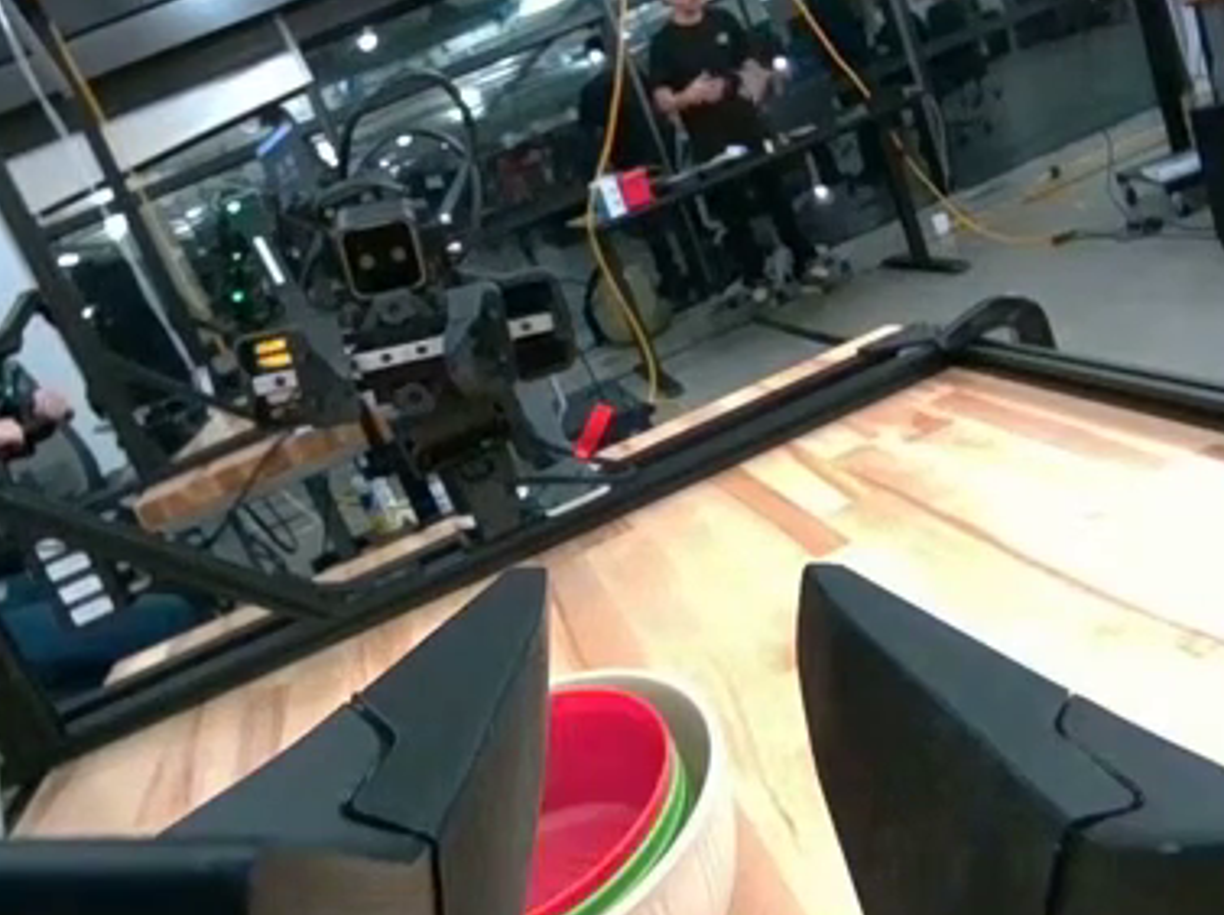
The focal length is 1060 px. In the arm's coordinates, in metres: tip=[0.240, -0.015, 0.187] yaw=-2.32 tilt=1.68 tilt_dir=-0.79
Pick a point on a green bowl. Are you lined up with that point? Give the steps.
Green bowl: at (586, 910)
Spot straight below the gripper: below the image
Gap right in the image ≈ -0.073 m
Gap up in the image ≈ 0.155 m
Image right, in the arm's axes = (cos(yaw), sin(yaw)) = (cos(-2.32), sin(-2.32)) = (-0.681, -0.732)
Image up, in the arm's axes = (-sin(yaw), cos(yaw)) = (0.732, -0.681)
Move = gap right × image right + gap up × image up = -0.073 × (-0.681, -0.732) + 0.155 × (0.732, -0.681) = (0.163, -0.052) m
Goal = tip + move = (0.240, -0.015) + (0.163, -0.052) = (0.403, -0.067) m
Length of the move = √(0.163² + (-0.052)²) = 0.171 m
Lined up (within 0.02 m)? 0.171 ≥ 0.02, so no
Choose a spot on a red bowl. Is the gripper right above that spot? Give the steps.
Red bowl: at (608, 777)
Spot straight below the gripper: below the image
Gap right in the image ≈ -0.068 m
Gap up in the image ≈ 0.230 m
Image right, in the arm's axes = (cos(yaw), sin(yaw)) = (cos(-2.32), sin(-2.32)) = (-0.681, -0.732)
Image up, in the arm's axes = (-sin(yaw), cos(yaw)) = (0.732, -0.681)
Move = gap right × image right + gap up × image up = -0.068 × (-0.681, -0.732) + 0.230 × (0.732, -0.681) = (0.215, -0.107) m
Goal = tip + move = (0.240, -0.015) + (0.215, -0.107) = (0.455, -0.122) m
Length of the move = √(0.215² + (-0.107)²) = 0.240 m
Lined up (within 0.02 m)? 0.240 ≥ 0.02, so no
